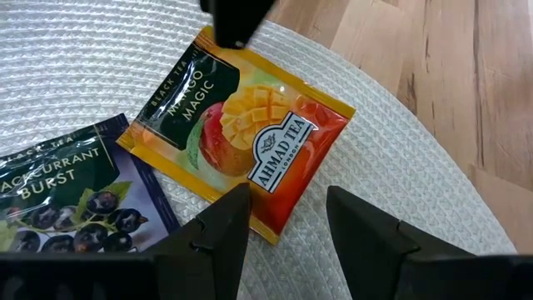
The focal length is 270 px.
Would it be false to say the orange mango sachet at 251,142 is to the left of the dark blue blackcurrant sachet at 58,200 from the camera's view?
yes
Would light from a torch held at the dark blue blackcurrant sachet at 58,200 have to travel right or left across the picture to reach the orange mango sachet at 251,142?
right
